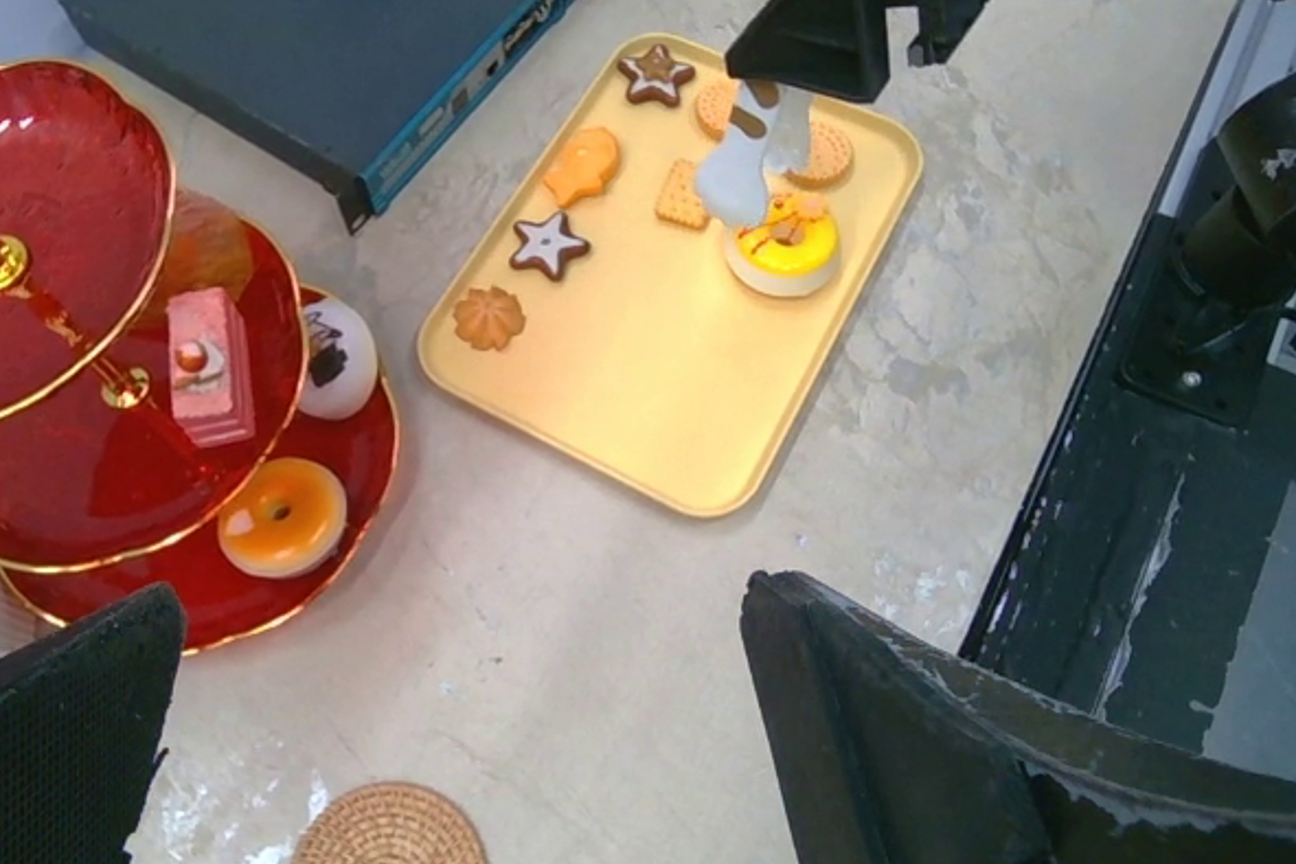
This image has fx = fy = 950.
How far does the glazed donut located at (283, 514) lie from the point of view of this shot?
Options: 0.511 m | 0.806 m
0.511 m
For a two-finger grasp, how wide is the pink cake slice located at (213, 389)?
0.034 m
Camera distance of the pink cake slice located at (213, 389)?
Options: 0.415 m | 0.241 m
0.415 m
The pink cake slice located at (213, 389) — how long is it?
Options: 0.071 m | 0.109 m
0.071 m
